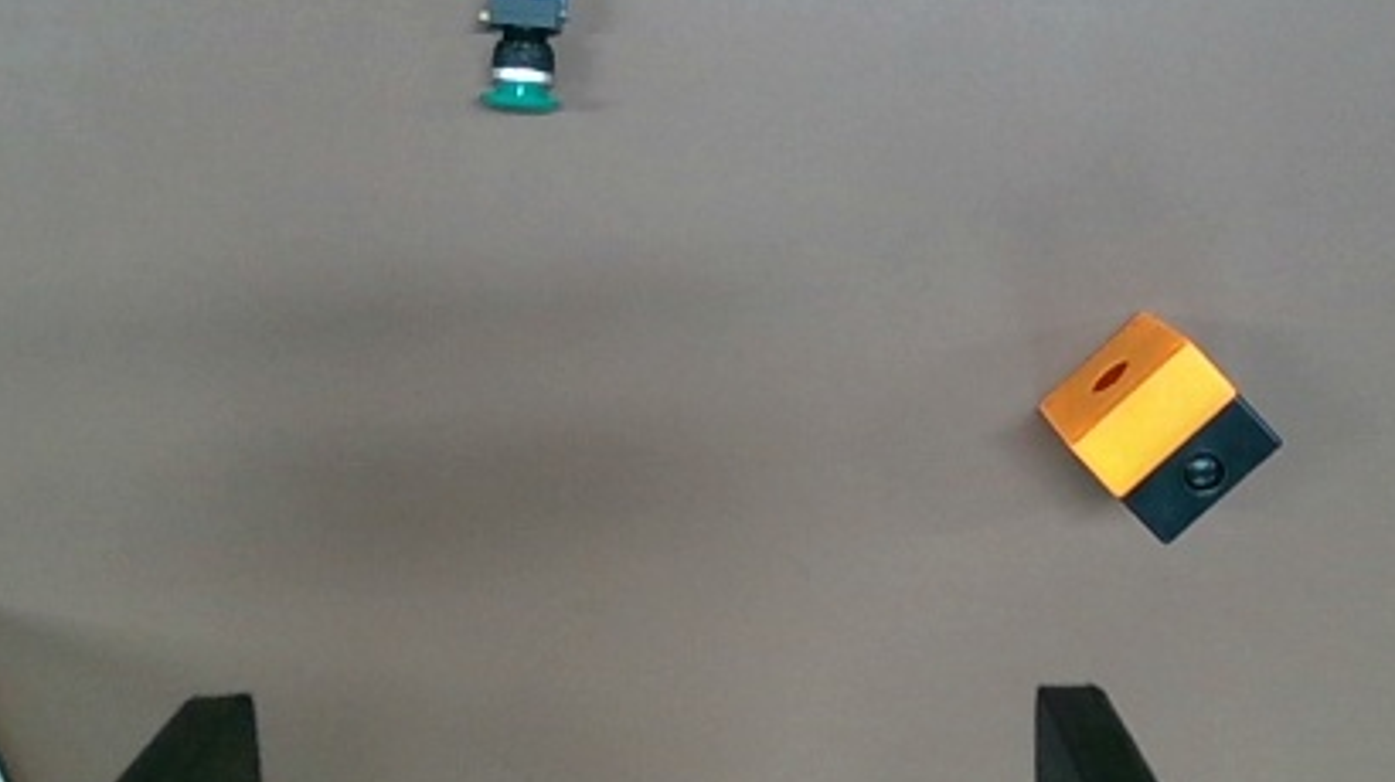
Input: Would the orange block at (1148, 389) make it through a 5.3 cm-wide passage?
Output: no
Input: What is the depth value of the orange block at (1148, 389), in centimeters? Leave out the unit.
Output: 58.5
